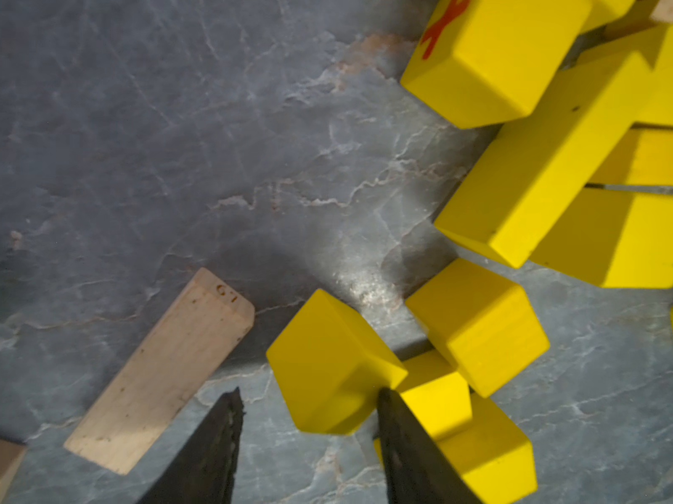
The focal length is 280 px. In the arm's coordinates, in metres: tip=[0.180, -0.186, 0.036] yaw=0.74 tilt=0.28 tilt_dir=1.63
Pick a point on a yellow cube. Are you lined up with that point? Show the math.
Yellow cube: at (332, 366)
Spot straight below the gripper: (302, 408)
Gap right in the image ≈ 0.008 m
Gap up in the image ≈ 0.020 m
Image right, in the arm's axes = (cos(yaw), sin(yaw)) = (cos(0.74), sin(0.74)) = (0.738, 0.674)
Image up, in the arm's axes = (-sin(yaw), cos(yaw)) = (-0.674, 0.738)
Move = gap right × image right + gap up × image up = 0.008 × (0.738, 0.674) + 0.020 × (-0.674, 0.738) = (-0.008, 0.020) m
Goal = tip + move = (0.180, -0.186) + (-0.008, 0.020) = (0.172, -0.166) m
Distance to move = √((-0.008)² + 0.020²) = 0.022 m
Lined up (within 0.02 m)? 0.022 ≥ 0.02, so no
